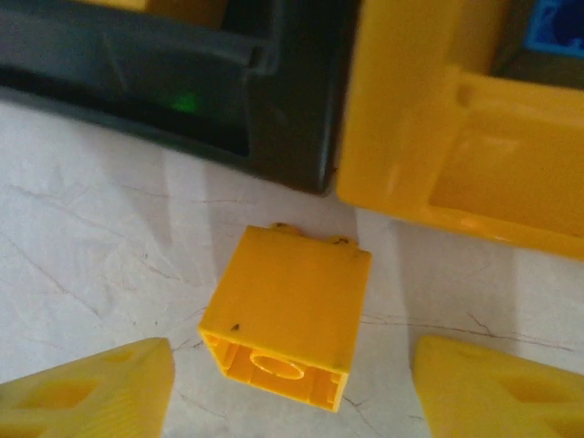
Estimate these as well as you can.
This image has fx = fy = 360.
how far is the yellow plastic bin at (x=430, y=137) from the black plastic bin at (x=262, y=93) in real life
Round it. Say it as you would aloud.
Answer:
one inch
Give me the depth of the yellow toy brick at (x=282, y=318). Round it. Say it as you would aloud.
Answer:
three inches
